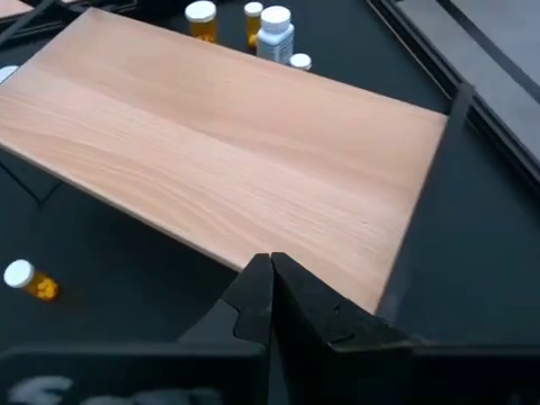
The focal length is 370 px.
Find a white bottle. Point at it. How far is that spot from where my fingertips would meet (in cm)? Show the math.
Where the fingertips would meet: at (268, 266), depth ~ 10.9 cm
White bottle: at (275, 37), depth ~ 50.1 cm
Forward = object depth - fingertip depth = 50.1 - 10.9 = 39.2 cm
Right of the fingertips ~ 4.7 cm
Down from the fingertips ~ -24.9 cm
Total distance = sqrt(forward**2 + right**2 + down**2) = sqrt(39.2**2 + 4.7**2 + (-24.9)**2) = 46.7 cm
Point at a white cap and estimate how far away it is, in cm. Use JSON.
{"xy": [20, 270], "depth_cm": 35.2}
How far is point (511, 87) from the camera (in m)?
1.607
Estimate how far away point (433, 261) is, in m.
0.389
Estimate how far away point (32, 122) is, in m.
0.333
